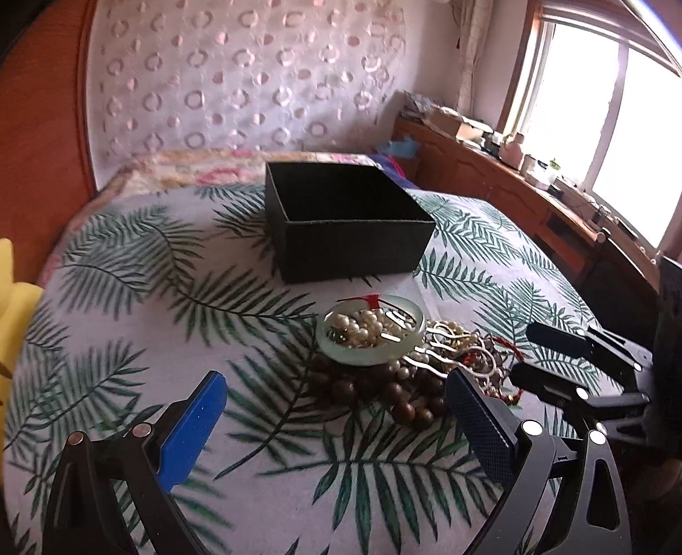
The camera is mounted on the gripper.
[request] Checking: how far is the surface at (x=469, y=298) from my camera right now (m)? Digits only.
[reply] 0.245
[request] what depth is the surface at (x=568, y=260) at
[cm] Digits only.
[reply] 95.3
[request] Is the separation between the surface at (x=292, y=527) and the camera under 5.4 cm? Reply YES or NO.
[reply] NO
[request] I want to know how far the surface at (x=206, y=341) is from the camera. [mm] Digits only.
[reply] 162
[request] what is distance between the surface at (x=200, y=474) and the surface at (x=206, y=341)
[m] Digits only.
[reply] 0.088
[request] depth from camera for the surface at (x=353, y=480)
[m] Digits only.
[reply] 0.115
